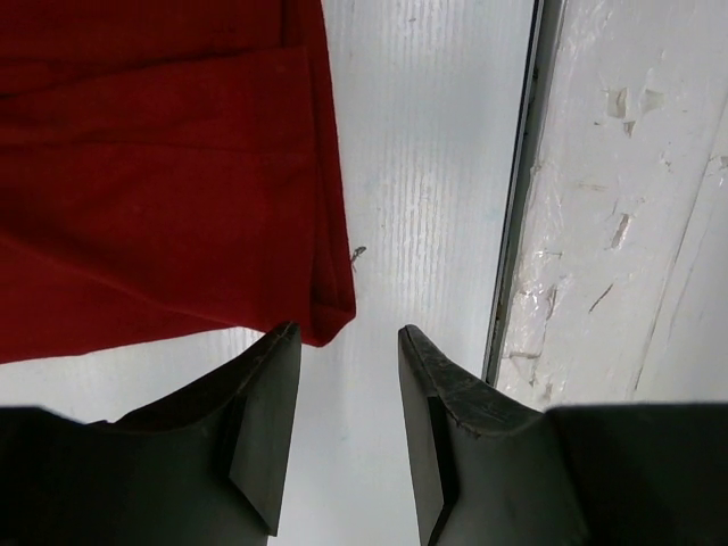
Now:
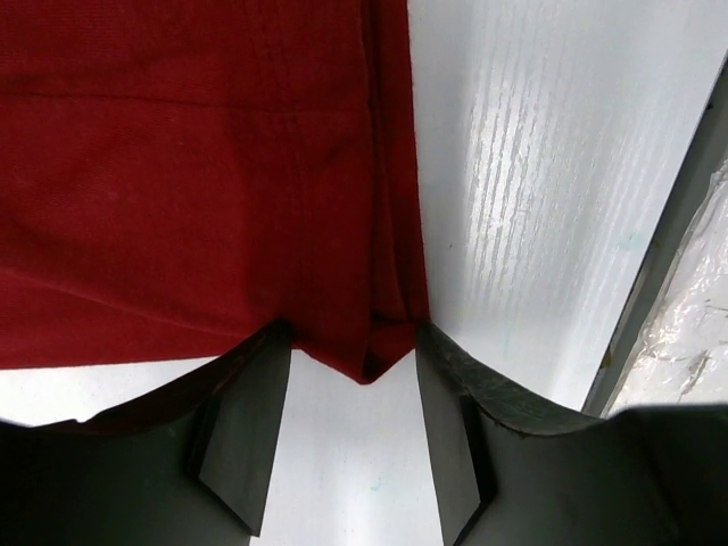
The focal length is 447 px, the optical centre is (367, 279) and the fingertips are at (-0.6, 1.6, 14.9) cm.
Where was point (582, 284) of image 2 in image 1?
[469, 246]
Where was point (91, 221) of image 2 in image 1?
[116, 228]
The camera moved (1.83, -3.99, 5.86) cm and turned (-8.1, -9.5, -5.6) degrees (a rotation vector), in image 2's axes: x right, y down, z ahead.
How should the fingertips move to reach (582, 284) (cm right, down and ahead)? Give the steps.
In image 1: (469, 246)
Lens distortion: small
Corrected for the turn = (469, 246) rotated by (8.1, 9.5, 5.6) degrees = (560, 192)
Disparity in y = 192 − 284 = -92 px
Pixels from centre = 192 − 279 = -87 px
Depth = (focal length × move down − pixels from centre × move ahead) / disparity = (447 × (-3.99) − (-87) × 5.86) / (-92) = (-1783.53 − (-509.82)) / (-92) = -1273.71 / (-92) = 13.8 cm
Right of the camera = (x − centre x) × depth / focal length = (582 − 367) × 13.8 / 447 = 6.6 cm
Down from the camera = (y − centre y) × depth / focal length = (284 − 279) × 13.8 / 447 = 0.2 cm
From the fingertips = (right, down, depth) − fingertips = (6.6, 0.2, 13.8) − (-0.6, 1.6, 14.9) = (7.2, -1.4, -1.1) cm
Is that point where the fingertips would close? no
